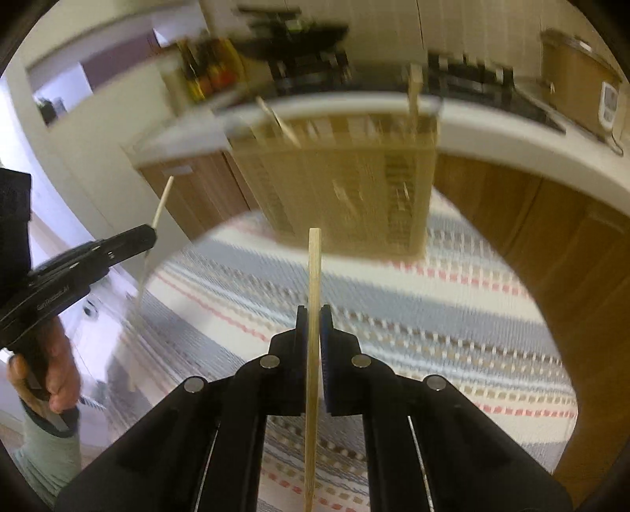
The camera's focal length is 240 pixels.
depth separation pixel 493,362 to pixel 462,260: 71 mm.
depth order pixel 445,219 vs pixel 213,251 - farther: Pixel 213,251.
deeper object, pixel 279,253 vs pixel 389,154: Pixel 279,253.
